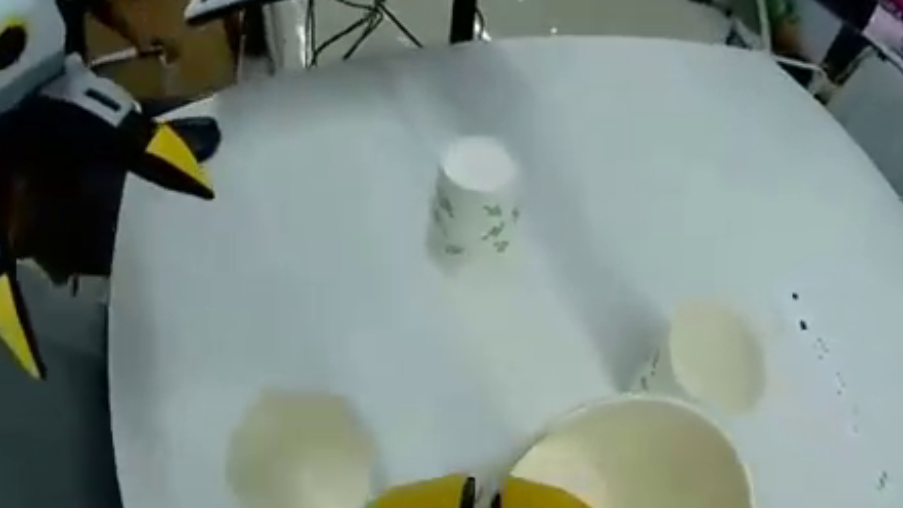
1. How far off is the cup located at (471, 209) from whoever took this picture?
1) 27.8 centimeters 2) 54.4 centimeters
1
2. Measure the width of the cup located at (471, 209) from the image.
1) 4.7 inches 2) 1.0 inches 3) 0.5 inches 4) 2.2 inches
4
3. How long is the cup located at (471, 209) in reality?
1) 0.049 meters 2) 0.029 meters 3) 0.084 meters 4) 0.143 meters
3
